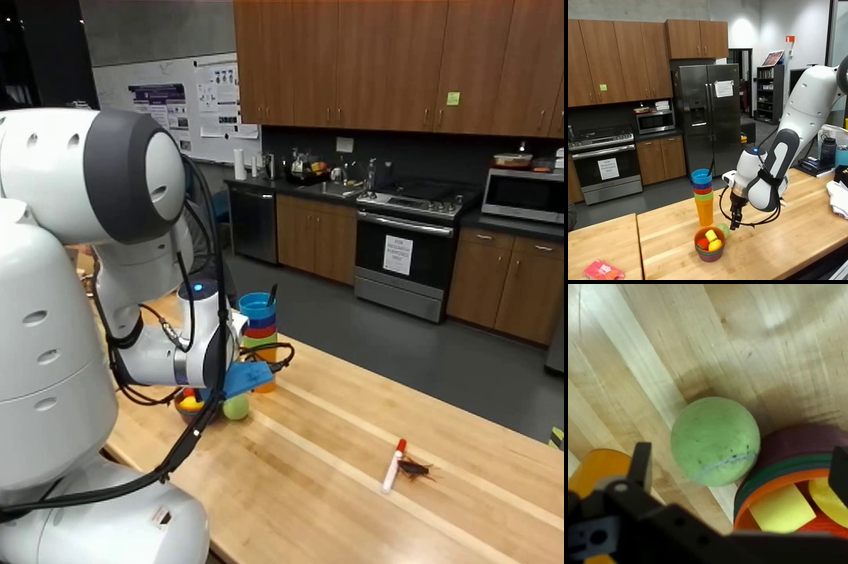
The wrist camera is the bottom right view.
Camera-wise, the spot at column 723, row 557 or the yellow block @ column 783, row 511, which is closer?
The spot at column 723, row 557.
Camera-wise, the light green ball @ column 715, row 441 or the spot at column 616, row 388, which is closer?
The light green ball @ column 715, row 441.
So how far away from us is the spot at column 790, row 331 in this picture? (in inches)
~9 in.
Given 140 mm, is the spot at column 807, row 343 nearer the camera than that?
No.
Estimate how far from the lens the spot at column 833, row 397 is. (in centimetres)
~24 cm.
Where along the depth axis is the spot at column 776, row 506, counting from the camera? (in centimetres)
~23 cm.
